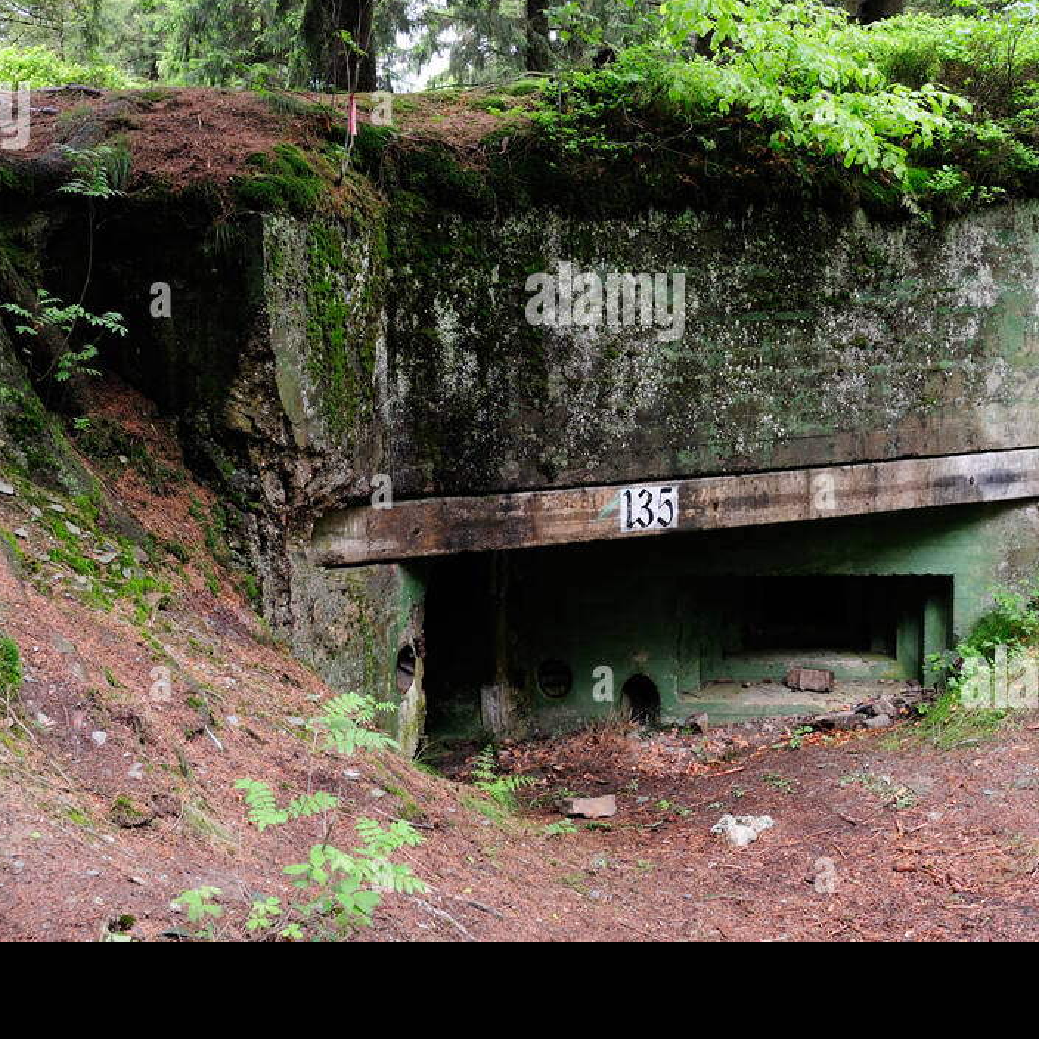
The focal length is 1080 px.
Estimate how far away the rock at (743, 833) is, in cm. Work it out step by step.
Edges: (712, 826), (773, 828)
Real size ~ 36.0 cm
Apparent size = sqrt((773 - 712)**2 + (828 - 826)**2) = 61 px
Depth = focal length * real size / apparent size = 1080 * 36.0 / 61 = 637.4 cm
